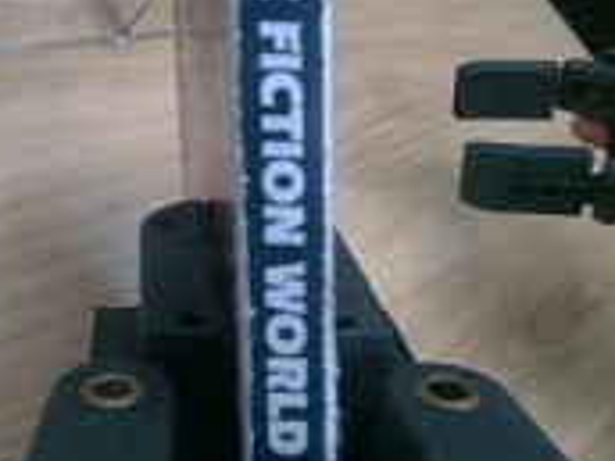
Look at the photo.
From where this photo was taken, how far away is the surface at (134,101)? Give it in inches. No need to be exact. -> I'd say 12 inches.
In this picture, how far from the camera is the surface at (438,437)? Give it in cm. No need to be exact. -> I'd estimate 7 centimetres.
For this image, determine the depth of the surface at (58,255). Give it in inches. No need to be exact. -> I'd estimate 10 inches.
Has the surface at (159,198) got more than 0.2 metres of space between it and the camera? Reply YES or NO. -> YES
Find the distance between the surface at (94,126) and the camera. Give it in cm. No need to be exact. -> Roughly 28 centimetres.
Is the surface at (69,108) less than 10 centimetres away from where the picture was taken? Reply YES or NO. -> NO
